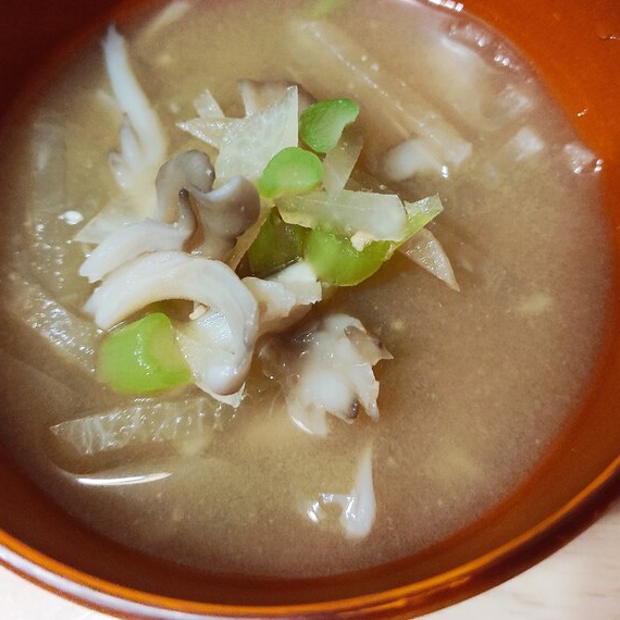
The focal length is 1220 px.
The length of the maitake mushroom piece near <182, 218> is about 2.7 centimeters.
A gripper closing on the maitake mushroom piece near <182, 218> needs an opening of about 1.4 centimeters.
Edge to edge, the chopped green vegetable near <143, 357> spans 1.2 centimeters.
From the miso soup near <286, 273> to the white mushroom stem near <191, 288> it is 1.4 centimeters.
